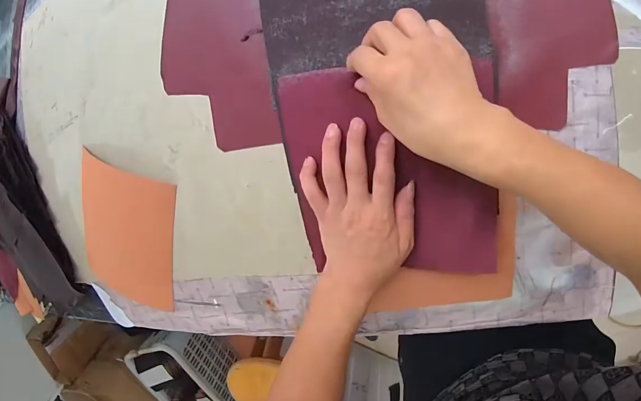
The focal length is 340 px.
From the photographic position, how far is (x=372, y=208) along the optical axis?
1.123 ft

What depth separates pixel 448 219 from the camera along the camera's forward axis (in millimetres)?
354

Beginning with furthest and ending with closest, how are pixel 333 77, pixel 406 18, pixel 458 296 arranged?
pixel 458 296 → pixel 333 77 → pixel 406 18

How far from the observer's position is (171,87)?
0.38 meters

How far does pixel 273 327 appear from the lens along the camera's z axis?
47.7cm

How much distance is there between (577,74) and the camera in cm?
27.2

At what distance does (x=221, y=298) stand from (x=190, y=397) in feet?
4.43

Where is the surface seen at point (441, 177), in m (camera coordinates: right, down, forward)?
(0.127, -0.026, 0.347)

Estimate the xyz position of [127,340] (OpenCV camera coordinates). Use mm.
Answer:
(-1084, 666, 1504)

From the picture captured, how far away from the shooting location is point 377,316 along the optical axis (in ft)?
1.43

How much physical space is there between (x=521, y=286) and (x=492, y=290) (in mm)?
40

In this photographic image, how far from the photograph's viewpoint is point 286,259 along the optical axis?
1.399ft

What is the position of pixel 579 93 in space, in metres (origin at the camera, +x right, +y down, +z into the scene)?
(0.265, -0.128, 0.278)

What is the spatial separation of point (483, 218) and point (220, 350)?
4.955 feet

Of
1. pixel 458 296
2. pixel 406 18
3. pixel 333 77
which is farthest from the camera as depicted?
pixel 458 296

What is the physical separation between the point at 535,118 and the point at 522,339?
344 mm

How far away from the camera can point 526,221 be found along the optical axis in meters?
0.35

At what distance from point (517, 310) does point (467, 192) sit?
0.19 meters

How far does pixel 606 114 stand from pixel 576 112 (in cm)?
4.1

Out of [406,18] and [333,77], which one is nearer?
[406,18]

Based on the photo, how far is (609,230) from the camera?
0.619 ft
